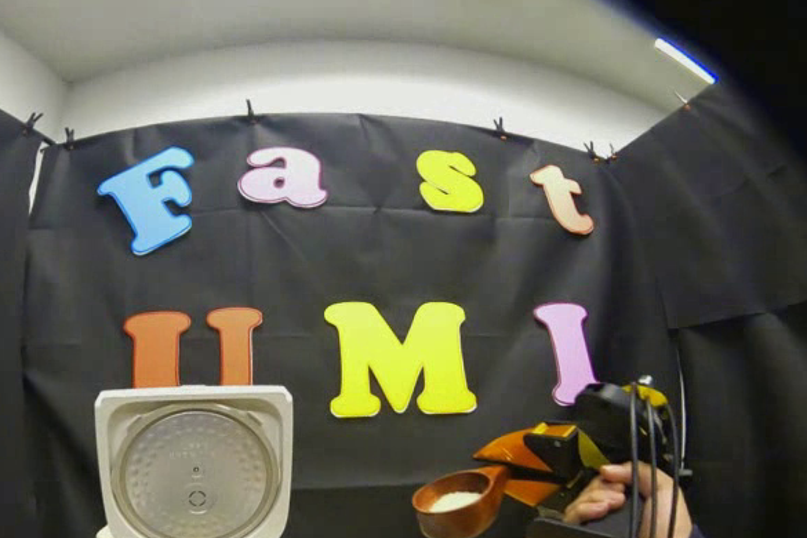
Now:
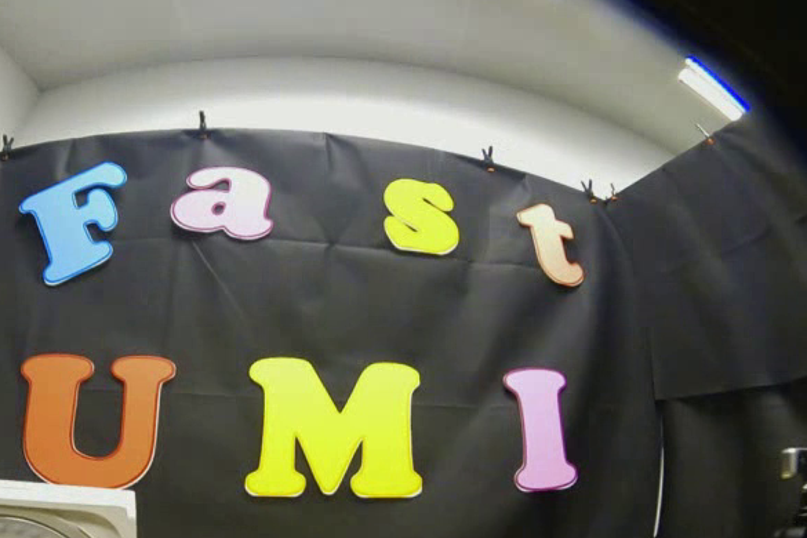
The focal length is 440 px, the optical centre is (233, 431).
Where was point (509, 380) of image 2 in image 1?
[539, 313]
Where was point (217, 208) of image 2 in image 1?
[278, 183]
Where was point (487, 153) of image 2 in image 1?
[498, 124]
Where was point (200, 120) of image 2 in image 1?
[247, 107]
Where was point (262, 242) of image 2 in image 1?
[320, 208]
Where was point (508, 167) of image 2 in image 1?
[518, 134]
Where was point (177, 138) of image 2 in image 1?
[230, 124]
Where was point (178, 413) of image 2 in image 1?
[268, 353]
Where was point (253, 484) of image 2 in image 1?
[337, 408]
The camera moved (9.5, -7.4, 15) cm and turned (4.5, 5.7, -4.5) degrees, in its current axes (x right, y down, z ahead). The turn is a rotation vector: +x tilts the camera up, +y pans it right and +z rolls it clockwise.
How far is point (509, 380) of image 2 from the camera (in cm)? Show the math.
Match in image 1: (539, 313)
Lens distortion: too large to triangulate
Estimated depth ≈ 74.8 cm
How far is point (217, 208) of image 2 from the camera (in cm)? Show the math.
Match in image 1: (278, 183)
Lens distortion: too large to triangulate
Estimated depth ≈ 80.6 cm
